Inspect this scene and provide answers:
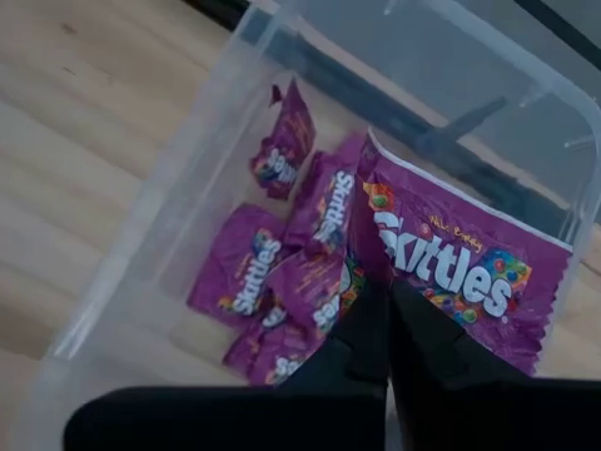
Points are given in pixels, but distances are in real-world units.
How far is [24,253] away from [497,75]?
0.315 metres

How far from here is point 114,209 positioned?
300mm

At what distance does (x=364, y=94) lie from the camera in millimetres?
318

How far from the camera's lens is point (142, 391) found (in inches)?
1.47

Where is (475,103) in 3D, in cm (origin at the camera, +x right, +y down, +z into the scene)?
(10.3, -7.2, 23.1)

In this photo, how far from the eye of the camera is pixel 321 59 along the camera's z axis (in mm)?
311

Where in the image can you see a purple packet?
(465, 268)

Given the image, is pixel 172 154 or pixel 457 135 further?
pixel 457 135

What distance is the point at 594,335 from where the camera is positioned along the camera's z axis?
35.5 centimetres

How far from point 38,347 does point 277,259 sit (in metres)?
0.170

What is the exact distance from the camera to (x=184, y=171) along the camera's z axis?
0.535 feet

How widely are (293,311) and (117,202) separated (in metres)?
0.148

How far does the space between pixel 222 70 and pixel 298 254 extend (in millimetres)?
153

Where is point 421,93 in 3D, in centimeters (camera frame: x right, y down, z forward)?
(10.0, -10.9, 32.6)

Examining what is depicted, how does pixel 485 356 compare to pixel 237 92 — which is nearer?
pixel 485 356

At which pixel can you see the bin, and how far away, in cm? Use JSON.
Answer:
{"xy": [584, 125], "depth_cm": 19.4}

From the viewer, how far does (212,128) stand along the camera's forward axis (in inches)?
6.52

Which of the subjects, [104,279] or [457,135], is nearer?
[104,279]

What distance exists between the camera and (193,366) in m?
0.301
